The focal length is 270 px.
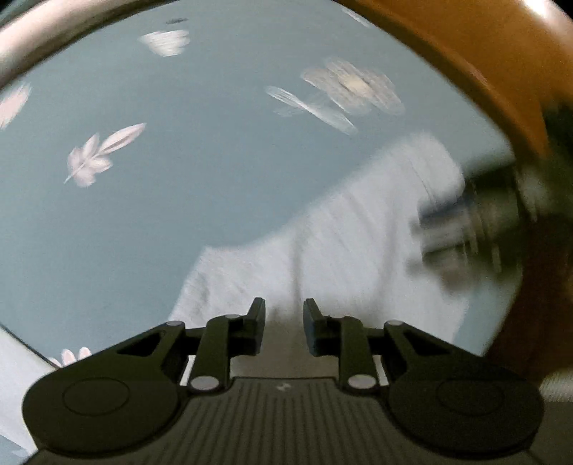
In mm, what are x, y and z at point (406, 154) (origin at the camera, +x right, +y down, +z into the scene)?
(176, -115, 352)

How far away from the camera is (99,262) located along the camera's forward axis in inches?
9.18

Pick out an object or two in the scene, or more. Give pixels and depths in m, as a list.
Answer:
- garment (343, 243): 0.260 m

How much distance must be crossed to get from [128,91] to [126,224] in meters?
0.237

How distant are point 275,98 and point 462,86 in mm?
470

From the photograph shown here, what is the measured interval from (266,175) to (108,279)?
8.26 inches

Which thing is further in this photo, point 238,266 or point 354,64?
point 354,64

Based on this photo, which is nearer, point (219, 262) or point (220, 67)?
point (219, 262)

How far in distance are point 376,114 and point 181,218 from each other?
0.323 metres

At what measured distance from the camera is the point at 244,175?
297 millimetres

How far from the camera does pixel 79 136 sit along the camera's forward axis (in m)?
0.282

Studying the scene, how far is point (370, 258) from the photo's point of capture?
264 mm

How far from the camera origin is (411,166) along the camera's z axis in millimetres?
332

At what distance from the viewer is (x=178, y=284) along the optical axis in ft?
0.793

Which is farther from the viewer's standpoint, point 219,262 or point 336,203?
point 336,203

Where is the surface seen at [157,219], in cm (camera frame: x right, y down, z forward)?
(-13.7, -1.4, 26.1)

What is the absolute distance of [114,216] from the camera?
9.98 inches

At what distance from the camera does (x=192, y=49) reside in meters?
0.375
